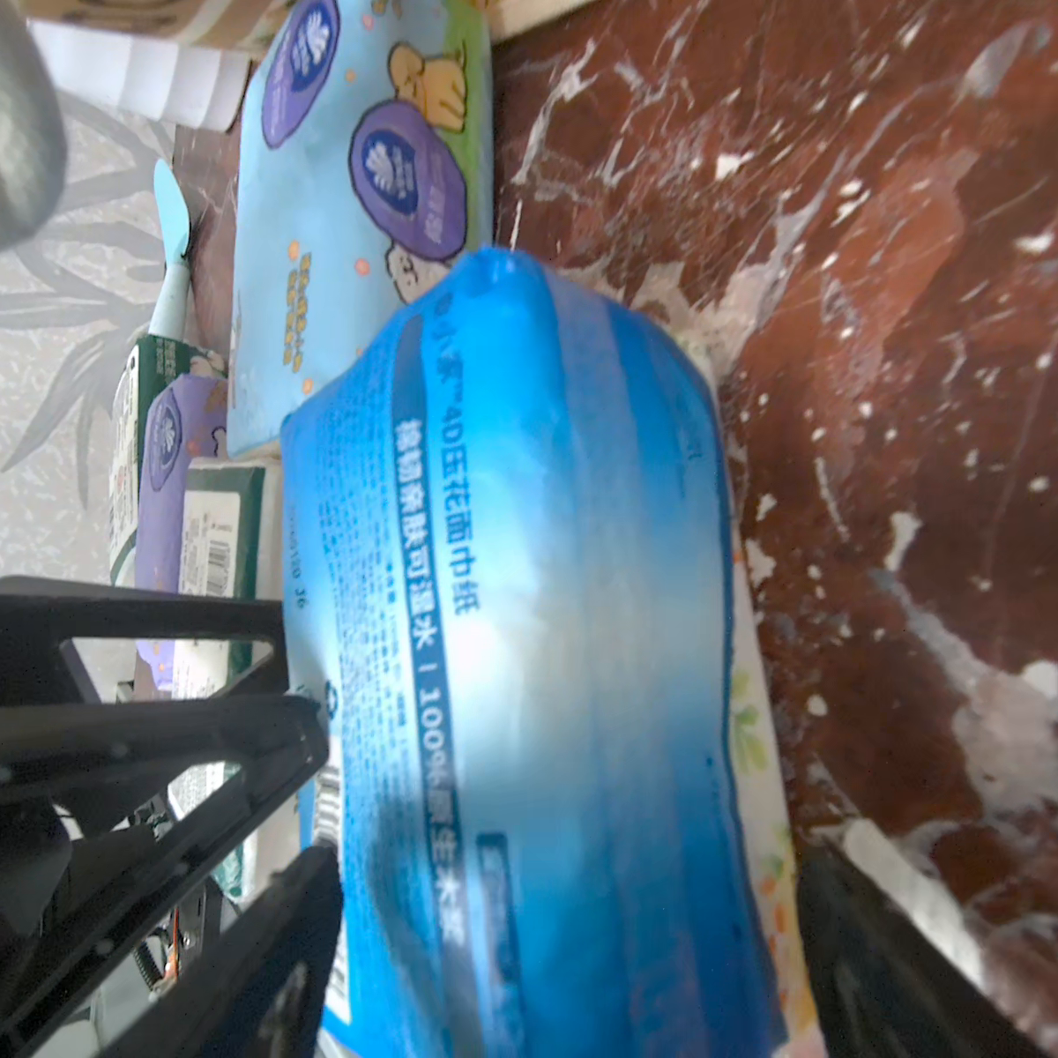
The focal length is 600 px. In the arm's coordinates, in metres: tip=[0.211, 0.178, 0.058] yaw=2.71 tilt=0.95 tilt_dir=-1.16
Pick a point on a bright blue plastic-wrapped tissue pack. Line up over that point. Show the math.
Bright blue plastic-wrapped tissue pack: at (544, 515)
Where the gripper would land: (566, 871)
Offset right in the image ≈ 0.007 m, ignoring height (the point only appears left of the landing spot because of the viewpoint)
Offset up in the image ≈ 0.052 m
Image right, in the arm's axes = (cos(yaw), sin(yaw)) = (cos(2.71), sin(2.71)) = (-0.908, 0.418)
Image up, in the arm's axes = (-sin(yaw), cos(yaw)) = (-0.418, -0.908)
Move = offset right × image right + offset up × image up = 0.007 × (-0.908, 0.418) + 0.052 × (-0.418, -0.908) = (-0.028, -0.044) m
Goal = tip + move = (0.211, 0.178) + (-0.028, -0.044) = (0.183, 0.134) m
Distance to move = √((-0.028)² + (-0.044)²) = 0.052 m
Lined up already (within 0.02 m)? 0.052 ≥ 0.02, so no
